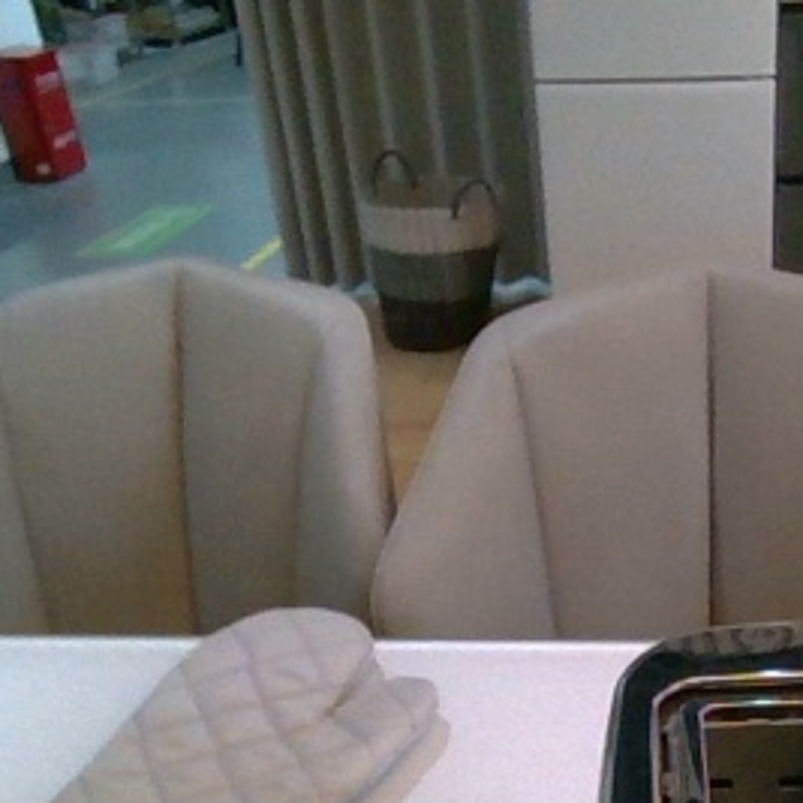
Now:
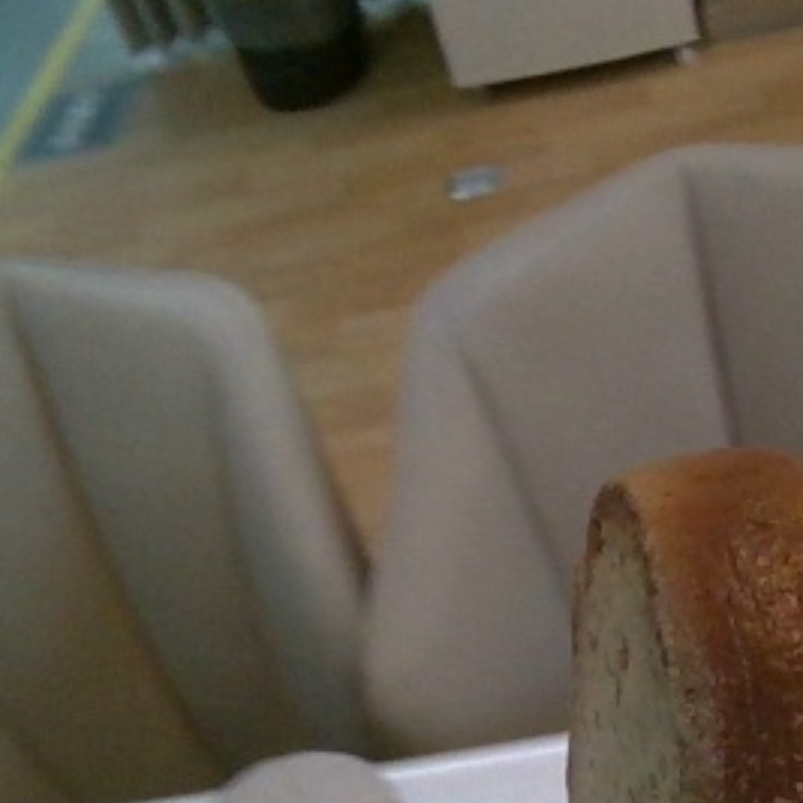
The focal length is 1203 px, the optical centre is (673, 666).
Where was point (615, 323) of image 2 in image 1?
[632, 371]
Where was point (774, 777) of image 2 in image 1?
moved
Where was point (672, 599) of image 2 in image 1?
moved
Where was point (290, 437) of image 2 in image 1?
[361, 407]
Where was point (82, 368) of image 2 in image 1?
[215, 338]
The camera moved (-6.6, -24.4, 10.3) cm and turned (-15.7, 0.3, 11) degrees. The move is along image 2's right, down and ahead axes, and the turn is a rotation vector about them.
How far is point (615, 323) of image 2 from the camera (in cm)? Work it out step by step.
Same point in image 1: (632, 371)
Lens distortion: small
Without the rotation = (632, 371) rotated by (15.7, -0.3, -11) degrees = (525, 4)
Parallax in y = 4 - 323 = -319 px
Pixels from centre = 4 - 666 = -662 px
Depth = (focal length * move down - pixels from centre * move ahead) / parallax = (1203 * (-24.4) - (-662) * 10.3) / (-319) = (-29353.2 - (-6818.6)) / (-319) = -22534.6 / (-319) = 70.6 cm
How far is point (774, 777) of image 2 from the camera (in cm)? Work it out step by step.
Same point in image 1: it moved, so can't triangulate
Estimated depth ≈ 8.2 cm
